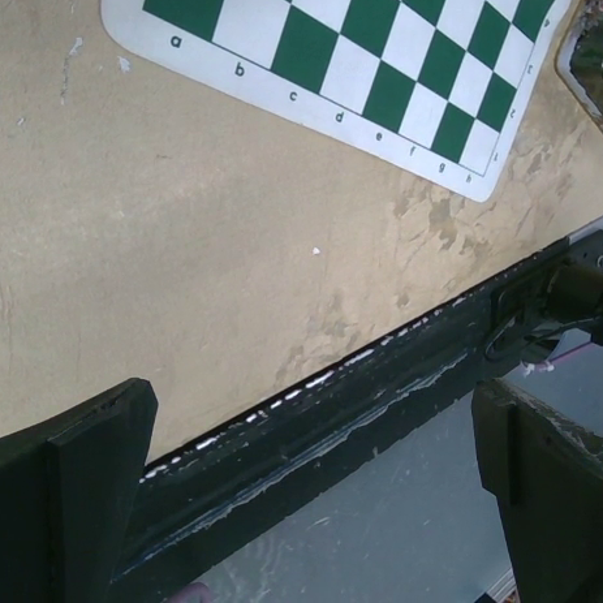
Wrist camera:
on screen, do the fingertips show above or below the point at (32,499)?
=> Above.
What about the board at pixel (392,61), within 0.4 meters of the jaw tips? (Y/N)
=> Y.
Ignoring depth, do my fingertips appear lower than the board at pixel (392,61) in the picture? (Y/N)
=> Y.
